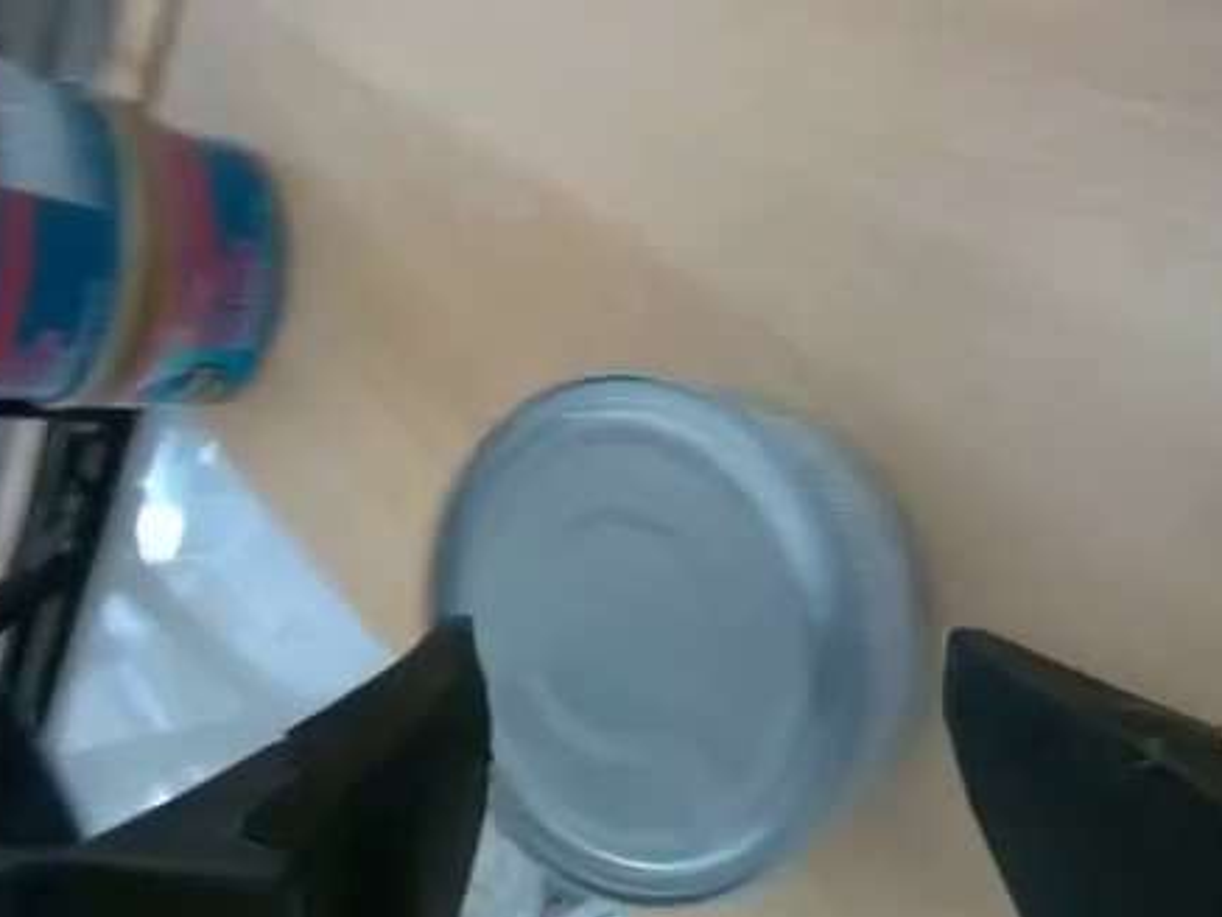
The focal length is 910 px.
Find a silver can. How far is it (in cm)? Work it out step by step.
Position in the image: (675, 672)
Opposite edges: (655, 382), (705, 900)
Size in pixels = √((705 − 655)² + (900 − 382)²) = 520 px
True size ≈ 7.3 cm
Distance from the camera = focal length × true size / size in pixels = 910 × 7.3 / 520 = 12.8 cm
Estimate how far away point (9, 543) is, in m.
0.713
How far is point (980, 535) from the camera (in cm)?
14.4
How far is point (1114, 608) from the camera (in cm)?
13.3
